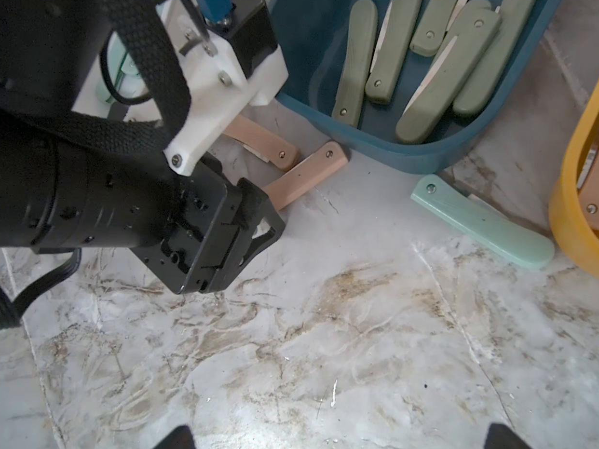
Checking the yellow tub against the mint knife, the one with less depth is the yellow tub.
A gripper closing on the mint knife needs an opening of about 2 cm.
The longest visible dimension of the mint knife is 10 cm.
